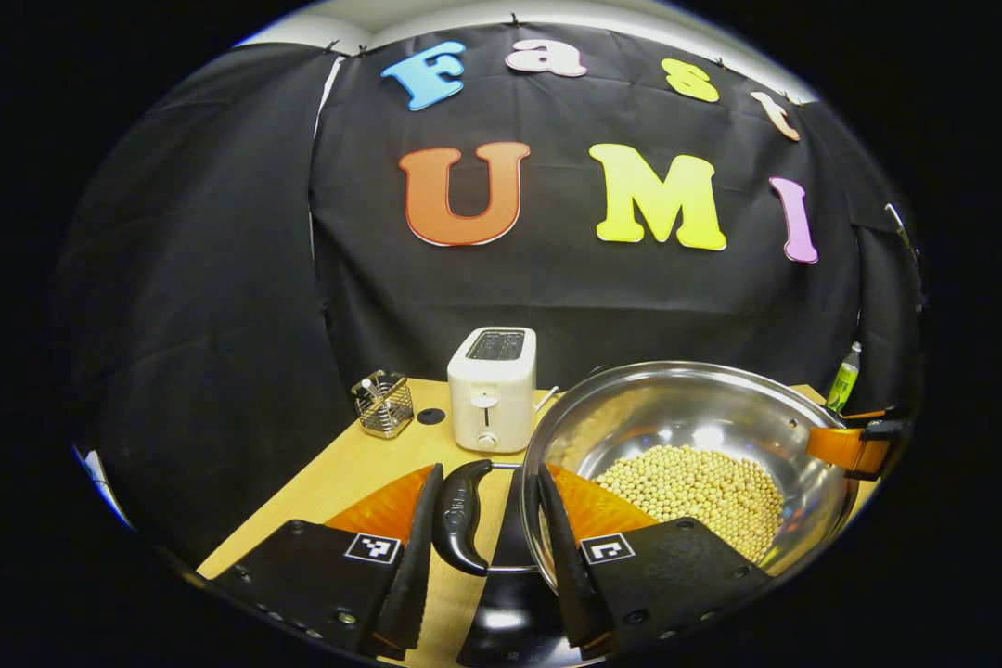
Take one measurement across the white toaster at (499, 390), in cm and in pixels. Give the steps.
Real span ~ 11.4 cm
Endpoints: (449, 390), (534, 390)
Apparent span = 534 - 449 = 85 px
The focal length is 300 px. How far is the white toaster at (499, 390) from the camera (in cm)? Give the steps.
Distance = focal length * real span / apparent span = 300 * 11.4 / 85 = 40.2 cm
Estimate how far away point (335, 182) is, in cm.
58.6
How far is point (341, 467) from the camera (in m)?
0.36
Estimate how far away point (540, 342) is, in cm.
66.8
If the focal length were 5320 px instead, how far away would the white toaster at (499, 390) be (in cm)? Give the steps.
Distance = focal length * real span / apparent span = 5320 * 11.4 / 85 = 713.5 cm
